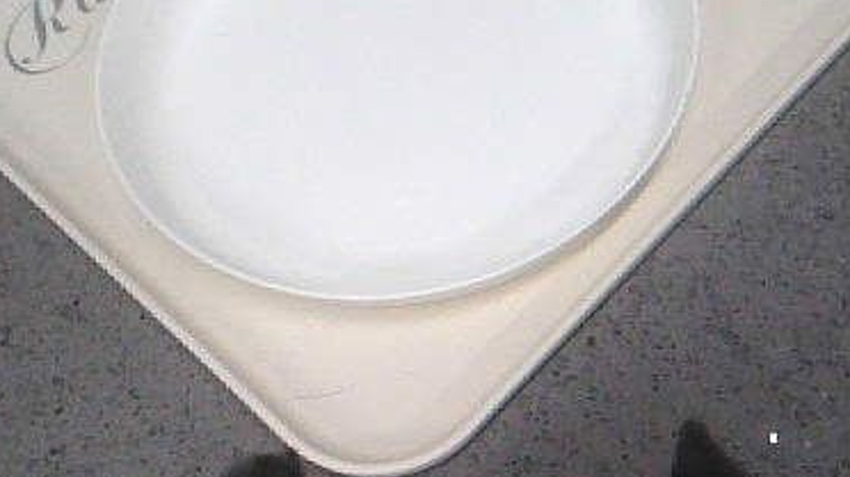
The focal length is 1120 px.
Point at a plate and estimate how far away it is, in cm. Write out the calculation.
Position in the image: (398, 60)
Opposite edges: (98, 112), (696, 12)
Span in pixels = √((696 − 98)² + (112 − 12)²) = 606 px
True span ≈ 18.4 cm
Distance = focal length × true span ÷ span in pixels = 1120 × 18.4 ÷ 606 = 34.0 cm
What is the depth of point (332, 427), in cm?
30.2
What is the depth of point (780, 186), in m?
0.326
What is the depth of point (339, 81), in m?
0.357
